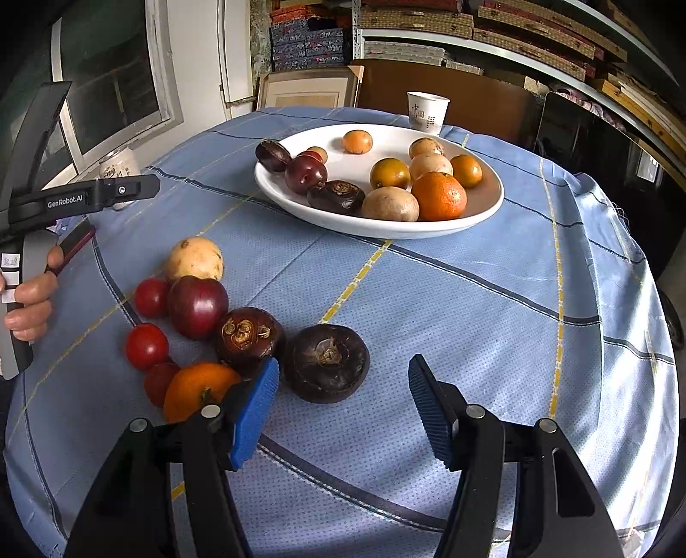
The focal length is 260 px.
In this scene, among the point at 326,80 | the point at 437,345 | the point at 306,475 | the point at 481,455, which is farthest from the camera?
the point at 326,80

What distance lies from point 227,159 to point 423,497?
454 millimetres

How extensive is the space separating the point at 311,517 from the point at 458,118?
1325 mm

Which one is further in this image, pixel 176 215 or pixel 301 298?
pixel 176 215

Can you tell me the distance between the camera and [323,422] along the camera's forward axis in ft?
0.403

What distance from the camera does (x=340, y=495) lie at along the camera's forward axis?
0.320 feet

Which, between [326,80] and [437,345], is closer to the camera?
[437,345]

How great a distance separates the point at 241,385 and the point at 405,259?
14.8 centimetres

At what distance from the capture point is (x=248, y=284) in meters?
0.180

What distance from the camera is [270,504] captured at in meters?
0.092

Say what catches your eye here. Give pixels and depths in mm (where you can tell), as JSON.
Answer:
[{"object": "orange", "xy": [197, 389], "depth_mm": 95}, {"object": "plate", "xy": [300, 210], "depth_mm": 182}, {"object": "dark red plum", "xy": [197, 305], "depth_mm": 131}, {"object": "dark water chestnut", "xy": [326, 363]}, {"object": "pale round fruit", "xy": [195, 260], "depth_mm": 153}]

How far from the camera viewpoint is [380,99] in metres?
1.023

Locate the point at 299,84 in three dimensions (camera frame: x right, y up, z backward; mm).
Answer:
(-244, 1118, -1076)

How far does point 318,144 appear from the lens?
1.010 ft

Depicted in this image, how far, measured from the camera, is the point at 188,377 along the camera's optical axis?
0.098m

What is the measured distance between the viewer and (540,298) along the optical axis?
0.170 meters

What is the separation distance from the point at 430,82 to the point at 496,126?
357 millimetres

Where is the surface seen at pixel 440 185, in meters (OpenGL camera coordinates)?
(0.074, 0.083, -0.184)
